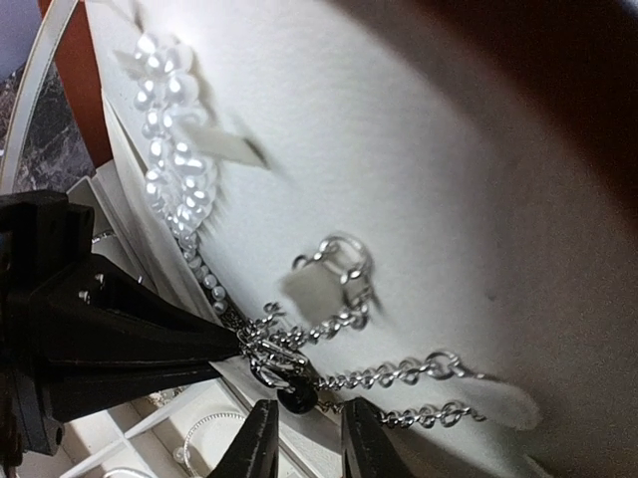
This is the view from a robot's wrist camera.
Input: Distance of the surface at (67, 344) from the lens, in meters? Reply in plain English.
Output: Approximately 0.088 m.
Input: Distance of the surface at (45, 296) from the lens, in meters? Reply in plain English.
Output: Approximately 0.085 m.
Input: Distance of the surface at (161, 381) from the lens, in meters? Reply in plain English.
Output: Approximately 0.113 m.
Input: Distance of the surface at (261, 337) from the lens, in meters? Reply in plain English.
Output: Approximately 0.116 m.
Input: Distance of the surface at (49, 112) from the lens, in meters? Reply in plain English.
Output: Approximately 0.263 m.
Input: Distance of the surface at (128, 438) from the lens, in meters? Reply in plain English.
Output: Approximately 0.186 m.
